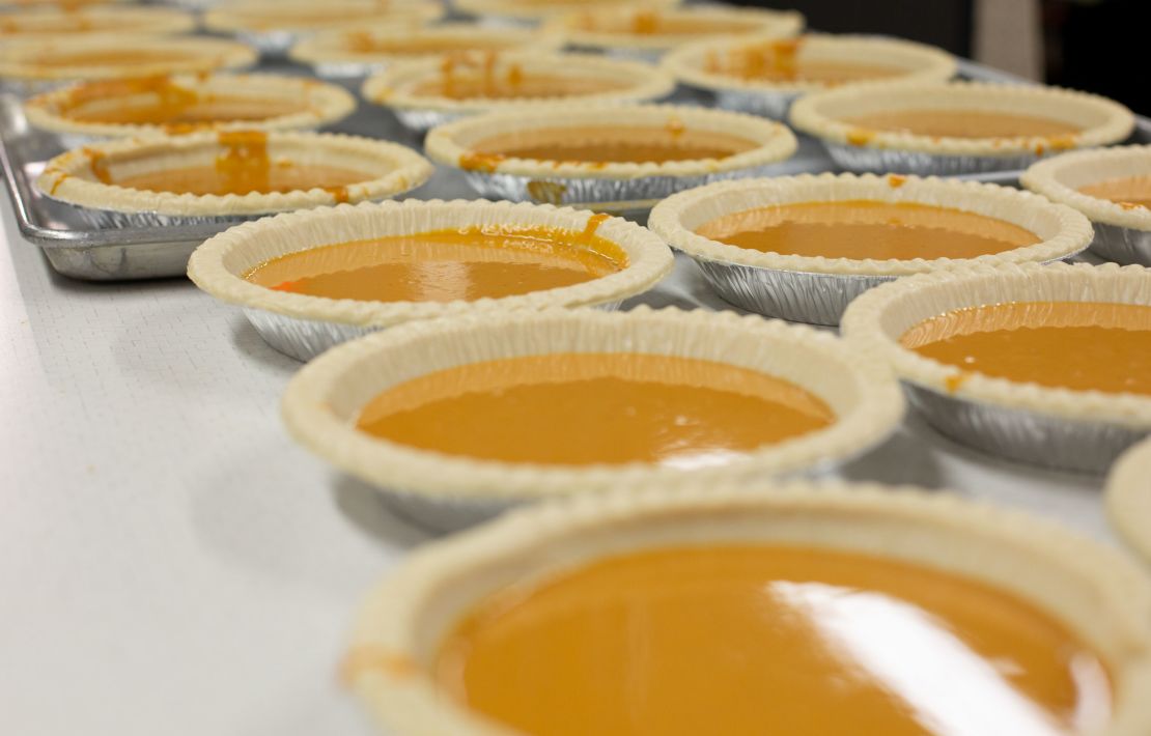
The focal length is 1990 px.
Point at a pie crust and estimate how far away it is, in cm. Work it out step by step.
Pixel: (568, 334)
Opposite edges: (283, 407), (891, 385)
Apparent span = √((891 - 283)² + (407 - 385)²) = 608 px
Actual span ≈ 24.5 cm
Distance = focal length · actual span / apparent span = 1990 · 24.5 / 608 = 80.2 cm
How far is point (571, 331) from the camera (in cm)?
85.5
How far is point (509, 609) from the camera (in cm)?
66.7
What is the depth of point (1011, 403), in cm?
76.9
